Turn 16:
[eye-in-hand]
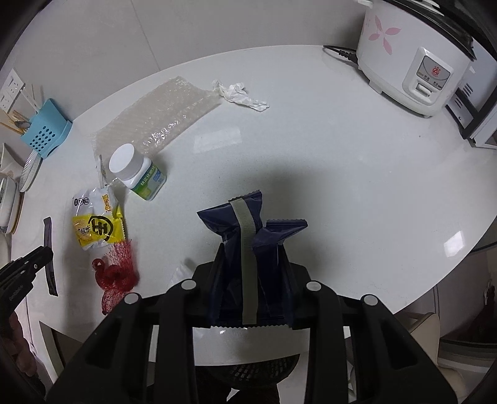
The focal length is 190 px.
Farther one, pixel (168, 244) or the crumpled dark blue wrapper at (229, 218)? Pixel (168, 244) is the farther one.
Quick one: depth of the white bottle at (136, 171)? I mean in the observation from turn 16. About 17.2 centimeters from the camera.
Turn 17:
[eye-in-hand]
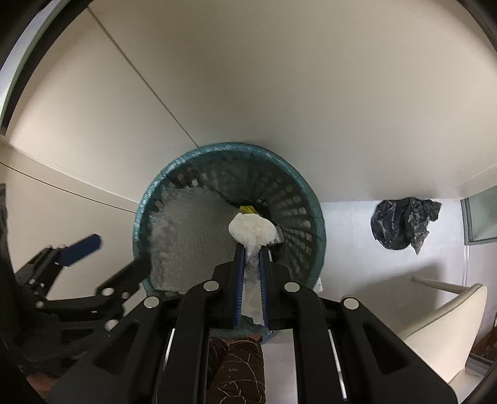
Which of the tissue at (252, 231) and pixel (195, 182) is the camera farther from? Pixel (195, 182) is more distant.
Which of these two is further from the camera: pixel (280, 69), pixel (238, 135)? Pixel (238, 135), I'd say.
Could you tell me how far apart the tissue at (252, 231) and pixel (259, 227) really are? My estimate is 0.7 centimeters.
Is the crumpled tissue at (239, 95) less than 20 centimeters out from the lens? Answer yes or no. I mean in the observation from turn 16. no
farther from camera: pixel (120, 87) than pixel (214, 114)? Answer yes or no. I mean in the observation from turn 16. yes
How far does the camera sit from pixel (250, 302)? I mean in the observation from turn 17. Looks like 13.3 centimeters.
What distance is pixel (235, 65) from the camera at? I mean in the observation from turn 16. It's roughly 31.2 centimeters from the lens.
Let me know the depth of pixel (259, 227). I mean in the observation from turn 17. 12.0 centimeters.
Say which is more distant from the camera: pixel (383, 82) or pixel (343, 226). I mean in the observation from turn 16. pixel (383, 82)
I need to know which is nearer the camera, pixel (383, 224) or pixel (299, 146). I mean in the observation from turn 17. Pixel (299, 146) is in front.
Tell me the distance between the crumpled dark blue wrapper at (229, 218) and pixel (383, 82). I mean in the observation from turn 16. Around 35.7 centimeters, point to point.
